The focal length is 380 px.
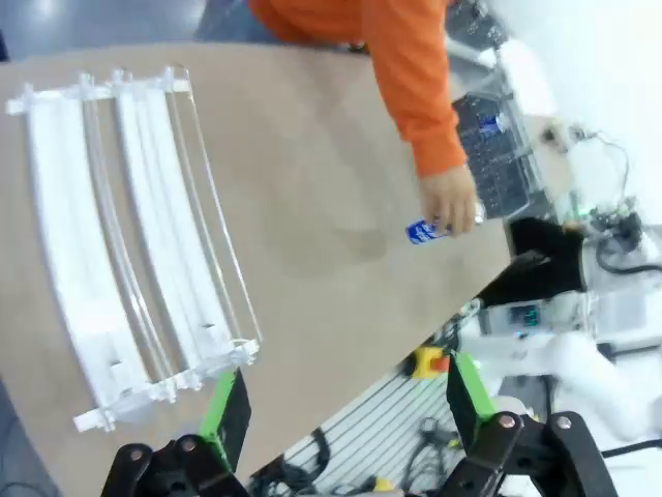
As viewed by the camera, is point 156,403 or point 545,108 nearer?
point 156,403

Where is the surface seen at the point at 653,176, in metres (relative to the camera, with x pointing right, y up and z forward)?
(2.948, 0.719, 2.481)

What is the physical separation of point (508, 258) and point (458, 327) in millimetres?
273

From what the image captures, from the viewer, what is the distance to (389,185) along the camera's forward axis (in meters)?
0.707

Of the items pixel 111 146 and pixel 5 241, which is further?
pixel 111 146

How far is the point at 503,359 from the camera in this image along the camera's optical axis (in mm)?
894

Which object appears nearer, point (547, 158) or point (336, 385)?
point (336, 385)

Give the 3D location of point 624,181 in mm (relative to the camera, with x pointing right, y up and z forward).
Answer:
(2743, 687, 2722)

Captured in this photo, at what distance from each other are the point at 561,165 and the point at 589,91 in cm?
125.1

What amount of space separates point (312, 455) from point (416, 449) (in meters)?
0.345

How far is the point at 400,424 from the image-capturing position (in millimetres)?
842

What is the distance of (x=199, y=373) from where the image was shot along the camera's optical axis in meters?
0.407

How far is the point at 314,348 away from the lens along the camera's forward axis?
541 millimetres

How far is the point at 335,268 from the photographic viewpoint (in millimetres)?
589

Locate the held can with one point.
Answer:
(429,231)

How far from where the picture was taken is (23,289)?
0.964ft

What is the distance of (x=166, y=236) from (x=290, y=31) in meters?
0.498

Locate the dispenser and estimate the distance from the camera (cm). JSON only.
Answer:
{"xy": [136, 238], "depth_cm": 38.9}

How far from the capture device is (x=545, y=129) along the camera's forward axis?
2.198 meters
